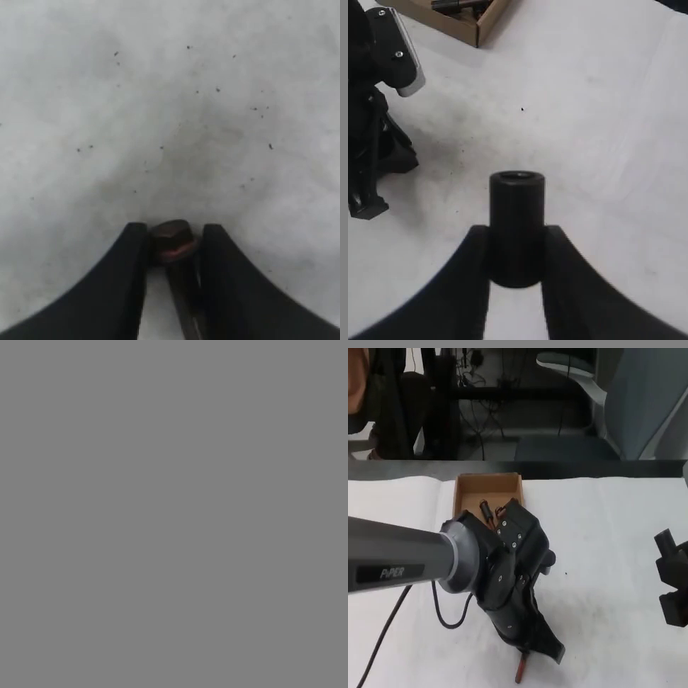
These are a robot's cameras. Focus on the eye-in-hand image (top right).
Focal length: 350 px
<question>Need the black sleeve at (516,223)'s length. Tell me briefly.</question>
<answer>0.037 metres end to end.</answer>
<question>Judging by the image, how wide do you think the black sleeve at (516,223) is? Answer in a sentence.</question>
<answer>That'd be about 0.017 metres.</answer>
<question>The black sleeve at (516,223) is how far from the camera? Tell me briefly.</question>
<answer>About 0.105 metres from the camera.</answer>
